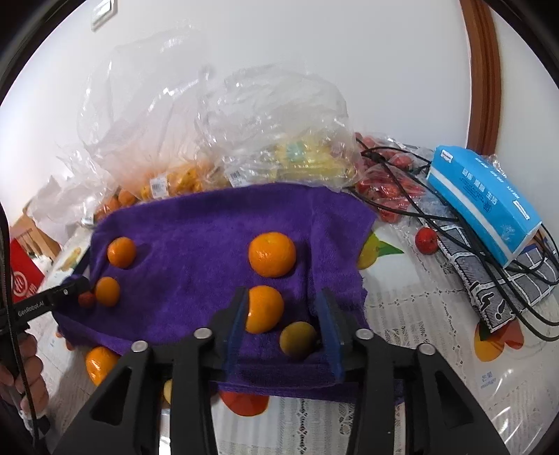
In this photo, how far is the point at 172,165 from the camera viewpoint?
0.976 ft

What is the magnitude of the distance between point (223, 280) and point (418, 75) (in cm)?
47.5

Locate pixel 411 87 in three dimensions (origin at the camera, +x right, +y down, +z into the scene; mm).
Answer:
(246, -289, 283)

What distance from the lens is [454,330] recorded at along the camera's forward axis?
121 millimetres

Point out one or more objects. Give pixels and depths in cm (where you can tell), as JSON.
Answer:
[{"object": "yellow-green fruit", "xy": [299, 340], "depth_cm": 12.4}, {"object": "towel", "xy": [196, 224], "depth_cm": 26.6}, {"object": "loose red fruit", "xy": [426, 239], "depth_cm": 18.0}, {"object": "blue tissue box", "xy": [482, 206]}, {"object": "bigger orange", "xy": [271, 253], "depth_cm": 17.5}]

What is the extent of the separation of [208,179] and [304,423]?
294 mm

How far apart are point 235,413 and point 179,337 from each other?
0.077m

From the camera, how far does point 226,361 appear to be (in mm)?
67

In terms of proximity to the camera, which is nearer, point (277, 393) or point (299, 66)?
point (277, 393)

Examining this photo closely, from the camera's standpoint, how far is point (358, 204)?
222 millimetres

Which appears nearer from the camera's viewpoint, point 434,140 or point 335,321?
point 335,321

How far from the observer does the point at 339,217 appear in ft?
0.700

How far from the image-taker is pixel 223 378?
64 mm

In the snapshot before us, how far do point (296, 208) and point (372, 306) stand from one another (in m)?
0.134

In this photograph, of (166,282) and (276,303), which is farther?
(166,282)

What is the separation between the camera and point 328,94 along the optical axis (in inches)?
5.57

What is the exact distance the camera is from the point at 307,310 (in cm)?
15.5

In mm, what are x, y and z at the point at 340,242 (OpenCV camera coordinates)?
(50, 3, 185)
